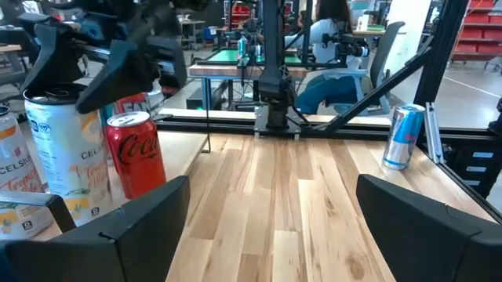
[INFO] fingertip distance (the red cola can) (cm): 28.3
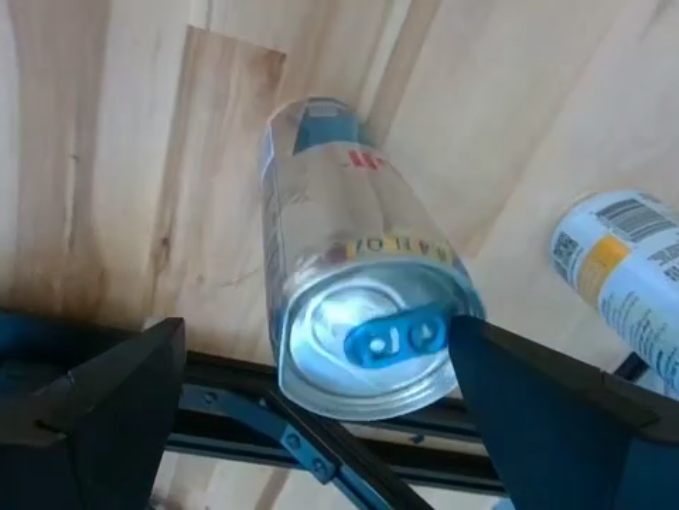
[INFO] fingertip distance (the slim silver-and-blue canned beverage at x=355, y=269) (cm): 2.0
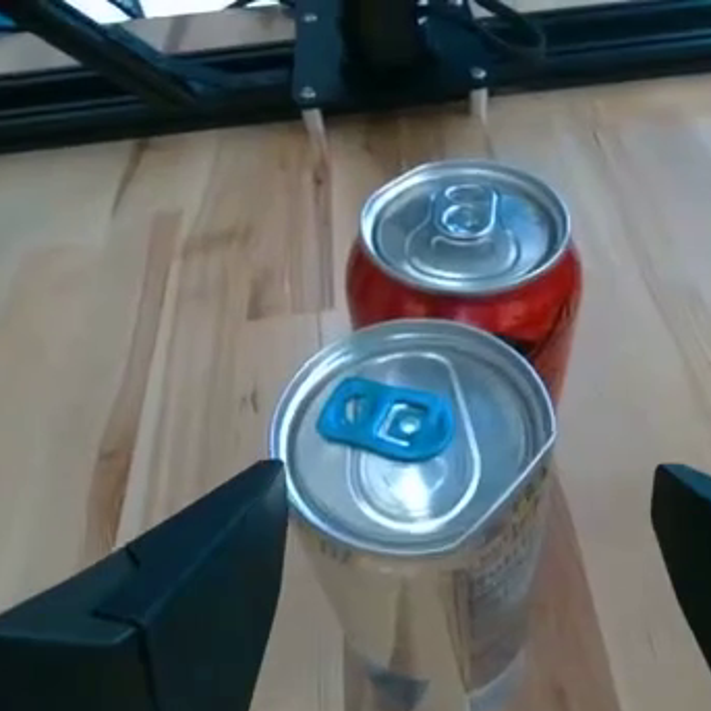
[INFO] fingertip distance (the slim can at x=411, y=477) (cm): 1.9
